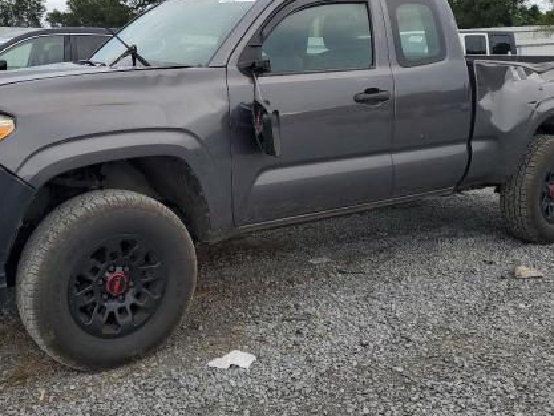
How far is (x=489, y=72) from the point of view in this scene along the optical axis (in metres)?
4.47

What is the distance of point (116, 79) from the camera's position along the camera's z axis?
3.01 meters

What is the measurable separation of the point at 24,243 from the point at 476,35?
51.0 feet

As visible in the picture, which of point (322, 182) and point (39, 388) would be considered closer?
point (39, 388)

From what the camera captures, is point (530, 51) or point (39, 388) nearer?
point (39, 388)

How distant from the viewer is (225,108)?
10.8 ft

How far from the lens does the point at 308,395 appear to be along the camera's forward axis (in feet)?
9.52

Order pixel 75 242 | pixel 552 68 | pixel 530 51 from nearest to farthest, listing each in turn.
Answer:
pixel 75 242, pixel 552 68, pixel 530 51

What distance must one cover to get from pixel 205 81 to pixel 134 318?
3.89ft

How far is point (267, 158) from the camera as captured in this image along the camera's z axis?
346 centimetres

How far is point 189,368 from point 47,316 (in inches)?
28.1

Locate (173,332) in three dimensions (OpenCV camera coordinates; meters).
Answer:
(-0.52, 0.63, 3.37)

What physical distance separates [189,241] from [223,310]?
782 mm

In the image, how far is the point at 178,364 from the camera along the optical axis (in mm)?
3153

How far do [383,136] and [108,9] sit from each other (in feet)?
201

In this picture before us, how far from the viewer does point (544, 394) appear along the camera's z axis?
295 cm

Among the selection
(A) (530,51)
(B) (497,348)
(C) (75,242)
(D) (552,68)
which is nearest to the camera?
(C) (75,242)

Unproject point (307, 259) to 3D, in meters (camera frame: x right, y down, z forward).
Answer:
(0.21, 0.36, 4.70)

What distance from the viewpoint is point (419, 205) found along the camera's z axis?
6227 millimetres

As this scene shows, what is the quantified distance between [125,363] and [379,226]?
2934 mm

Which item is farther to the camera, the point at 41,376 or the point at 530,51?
the point at 530,51

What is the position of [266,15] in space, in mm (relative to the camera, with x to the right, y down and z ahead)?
(-57, -1033, 3535)

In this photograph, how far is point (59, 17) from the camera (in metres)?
73.9
